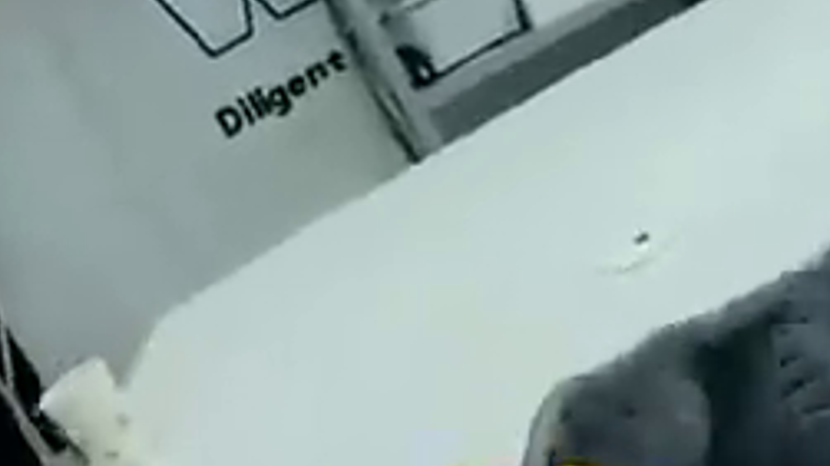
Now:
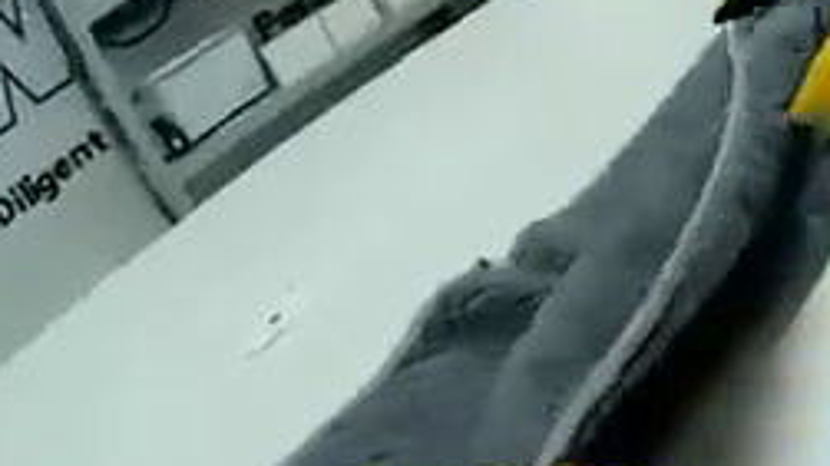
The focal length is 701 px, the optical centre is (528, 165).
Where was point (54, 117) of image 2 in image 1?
[293, 34]
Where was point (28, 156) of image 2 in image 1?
[261, 70]
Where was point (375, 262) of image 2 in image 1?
[757, 192]
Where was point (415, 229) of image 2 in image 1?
[797, 162]
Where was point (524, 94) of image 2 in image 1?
out of view
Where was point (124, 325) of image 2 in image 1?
[404, 237]
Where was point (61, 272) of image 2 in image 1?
[281, 187]
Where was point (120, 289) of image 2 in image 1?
[388, 201]
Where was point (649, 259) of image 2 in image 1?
out of view
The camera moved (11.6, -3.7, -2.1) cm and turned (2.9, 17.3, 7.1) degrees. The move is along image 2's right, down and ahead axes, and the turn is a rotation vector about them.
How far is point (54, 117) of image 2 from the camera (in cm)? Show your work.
Same point in image 1: (293, 34)
Lens distortion: too large to triangulate
Depth by eye ≈ 213.2 cm
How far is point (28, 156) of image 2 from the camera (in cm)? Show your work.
Same point in image 1: (261, 70)
Lens distortion: too large to triangulate
Depth by eye ≈ 206.3 cm
